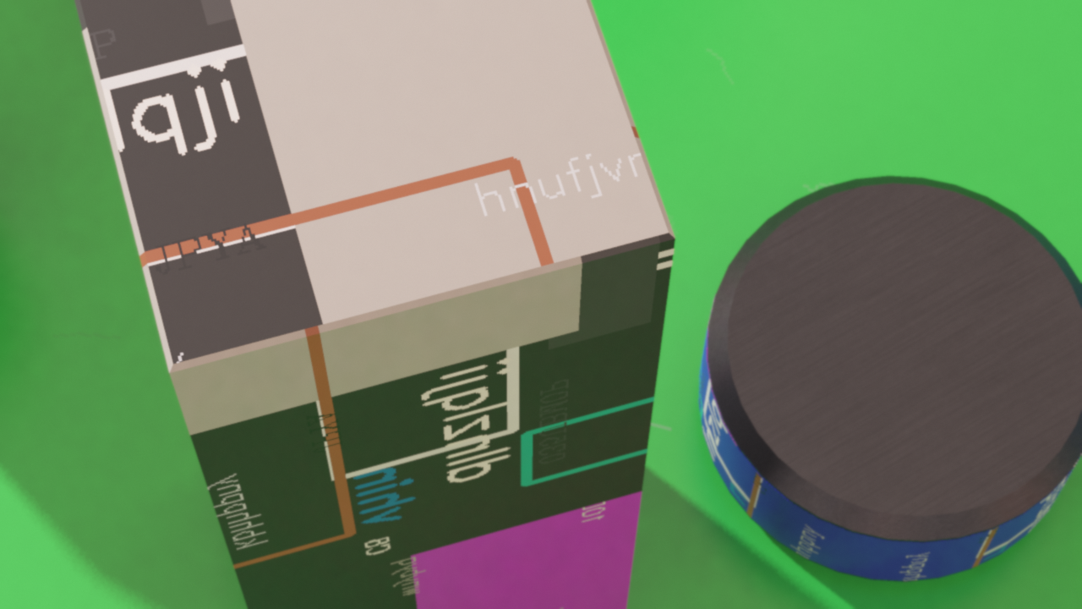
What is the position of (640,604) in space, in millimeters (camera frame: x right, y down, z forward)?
(22, 65, 532)

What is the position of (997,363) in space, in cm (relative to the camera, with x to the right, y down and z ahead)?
(9.6, 1.2, 51.9)

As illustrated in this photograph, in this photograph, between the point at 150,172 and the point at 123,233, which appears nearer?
the point at 150,172

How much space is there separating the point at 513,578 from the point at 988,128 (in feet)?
0.624

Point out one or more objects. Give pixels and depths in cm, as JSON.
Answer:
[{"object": "can", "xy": [895, 377], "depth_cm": 51.7}]

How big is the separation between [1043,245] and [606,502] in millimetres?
144

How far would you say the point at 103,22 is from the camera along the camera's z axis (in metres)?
0.356

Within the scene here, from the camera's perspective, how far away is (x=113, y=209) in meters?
0.571

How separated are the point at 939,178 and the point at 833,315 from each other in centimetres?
7.0

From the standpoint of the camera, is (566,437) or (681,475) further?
(681,475)

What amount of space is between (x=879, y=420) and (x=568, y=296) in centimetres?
17.8

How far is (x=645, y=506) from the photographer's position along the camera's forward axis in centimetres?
54.2

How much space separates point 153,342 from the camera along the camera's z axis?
557 mm

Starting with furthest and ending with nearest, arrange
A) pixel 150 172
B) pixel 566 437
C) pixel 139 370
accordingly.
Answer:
pixel 139 370 → pixel 566 437 → pixel 150 172

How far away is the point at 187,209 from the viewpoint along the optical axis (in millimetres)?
343

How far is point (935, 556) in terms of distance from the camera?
1.693 ft

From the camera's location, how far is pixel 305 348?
0.339 metres

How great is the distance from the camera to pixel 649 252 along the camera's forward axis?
13.56 inches
